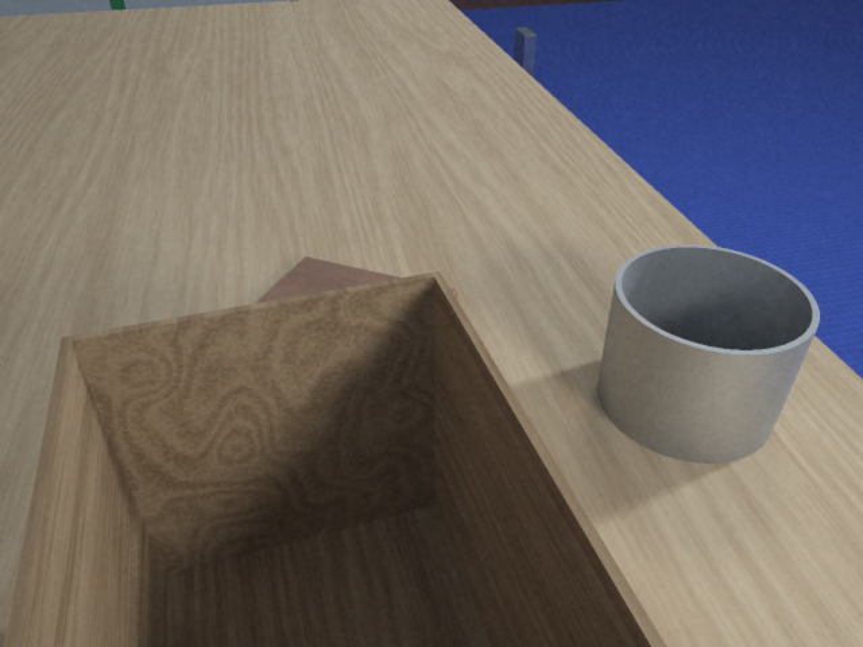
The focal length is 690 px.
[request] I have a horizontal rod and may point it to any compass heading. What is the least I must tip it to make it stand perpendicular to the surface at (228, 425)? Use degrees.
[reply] 0
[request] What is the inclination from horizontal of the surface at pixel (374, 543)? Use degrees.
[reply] 0
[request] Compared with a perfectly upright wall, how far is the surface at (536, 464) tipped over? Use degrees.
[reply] 1
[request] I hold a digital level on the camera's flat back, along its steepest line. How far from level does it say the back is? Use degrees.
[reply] 53
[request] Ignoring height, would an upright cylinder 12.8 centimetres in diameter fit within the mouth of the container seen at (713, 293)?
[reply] No
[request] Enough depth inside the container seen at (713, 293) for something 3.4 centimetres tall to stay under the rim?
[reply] Yes
